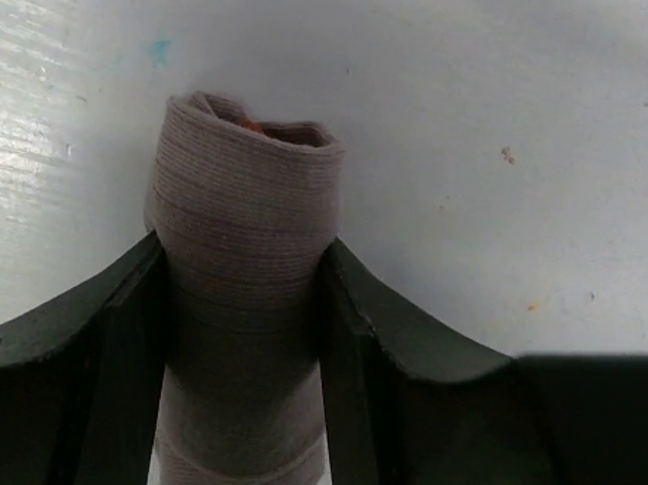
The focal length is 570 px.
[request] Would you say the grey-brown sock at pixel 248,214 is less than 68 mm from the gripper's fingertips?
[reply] Yes
